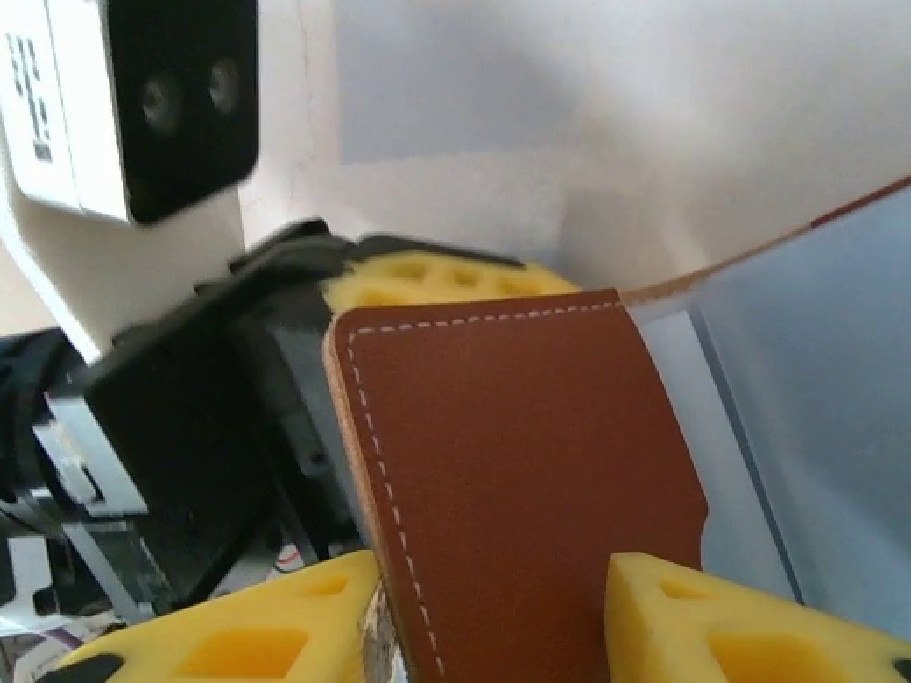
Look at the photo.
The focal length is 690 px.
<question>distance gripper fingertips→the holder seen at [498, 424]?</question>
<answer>2.2 centimeters.</answer>
